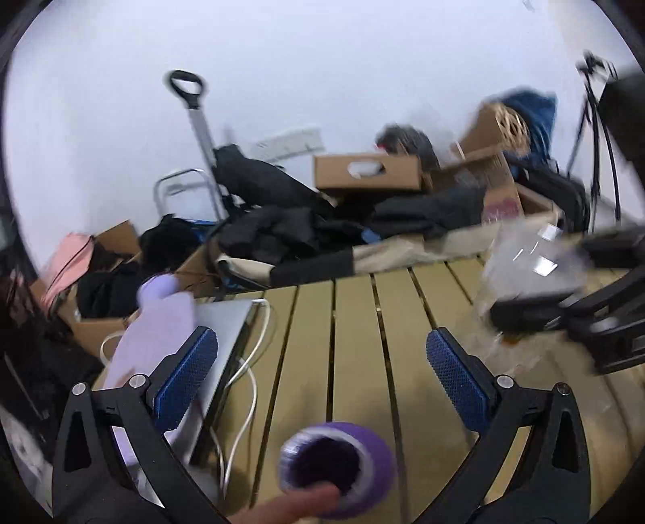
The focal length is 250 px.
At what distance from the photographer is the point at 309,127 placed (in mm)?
752

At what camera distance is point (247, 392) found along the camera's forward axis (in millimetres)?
229

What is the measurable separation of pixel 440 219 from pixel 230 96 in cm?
78.6

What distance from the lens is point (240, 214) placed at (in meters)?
0.587

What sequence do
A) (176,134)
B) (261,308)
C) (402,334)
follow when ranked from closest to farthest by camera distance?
(402,334)
(261,308)
(176,134)

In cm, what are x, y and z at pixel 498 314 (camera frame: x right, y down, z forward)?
(8.9, 2.9, 9.9)

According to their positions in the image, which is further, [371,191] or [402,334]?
[371,191]

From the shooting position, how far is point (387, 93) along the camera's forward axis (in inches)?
26.20

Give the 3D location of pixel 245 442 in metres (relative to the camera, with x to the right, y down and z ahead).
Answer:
(-0.069, 0.173, 0.175)

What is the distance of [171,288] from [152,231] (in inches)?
11.89

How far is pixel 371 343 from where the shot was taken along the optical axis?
0.849 feet

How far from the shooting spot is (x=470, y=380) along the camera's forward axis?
6.6cm

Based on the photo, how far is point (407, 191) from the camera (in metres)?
0.465

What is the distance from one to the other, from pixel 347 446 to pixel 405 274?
0.289m

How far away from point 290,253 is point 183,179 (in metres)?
0.664

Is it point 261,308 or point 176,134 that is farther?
point 176,134

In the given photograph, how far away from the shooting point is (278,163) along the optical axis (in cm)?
81.7

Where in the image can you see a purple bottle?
(339, 468)
